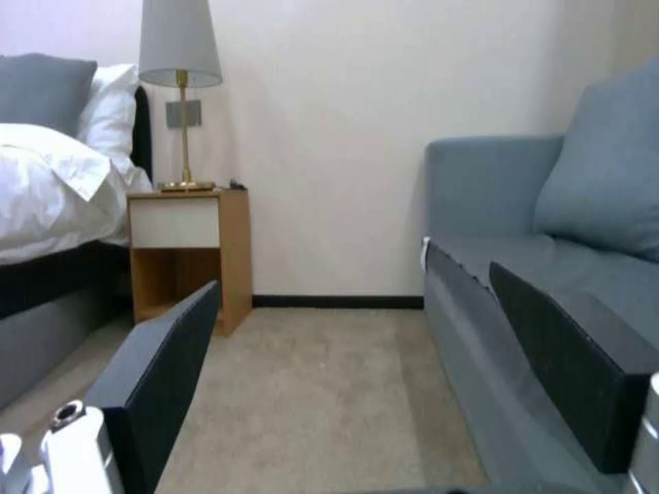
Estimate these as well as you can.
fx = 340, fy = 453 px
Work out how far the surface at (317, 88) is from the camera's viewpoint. 153.4 cm
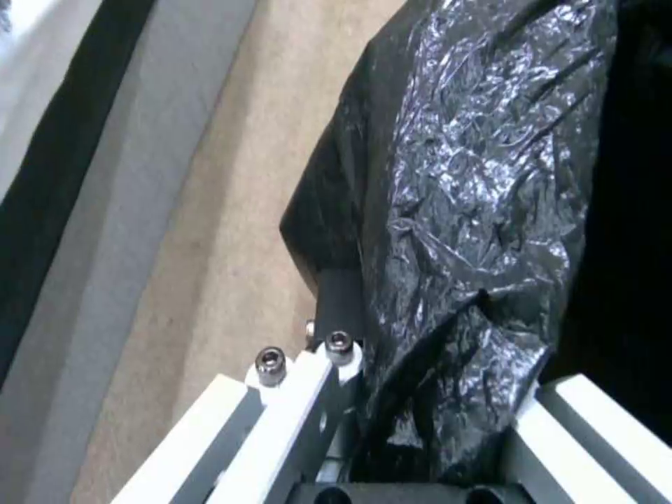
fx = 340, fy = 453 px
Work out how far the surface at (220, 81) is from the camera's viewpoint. 62.6 cm
